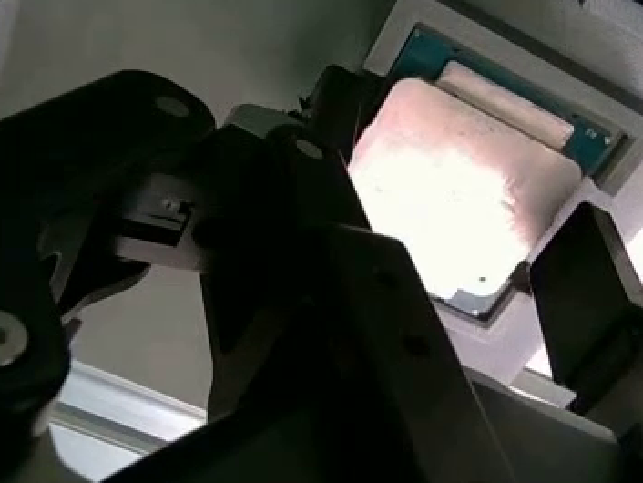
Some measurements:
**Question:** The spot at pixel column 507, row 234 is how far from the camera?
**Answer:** About 152 mm.

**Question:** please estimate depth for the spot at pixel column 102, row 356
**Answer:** About 205 mm.

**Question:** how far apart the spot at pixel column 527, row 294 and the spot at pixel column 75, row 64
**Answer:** About 110 mm.

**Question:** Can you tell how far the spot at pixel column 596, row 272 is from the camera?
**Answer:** About 132 mm.

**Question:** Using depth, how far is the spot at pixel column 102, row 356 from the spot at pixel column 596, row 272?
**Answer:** About 135 mm.

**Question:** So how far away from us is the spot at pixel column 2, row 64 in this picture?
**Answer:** About 159 mm.

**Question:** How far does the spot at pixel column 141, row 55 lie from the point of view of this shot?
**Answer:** About 154 mm.

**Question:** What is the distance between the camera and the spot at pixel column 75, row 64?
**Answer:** About 157 mm.

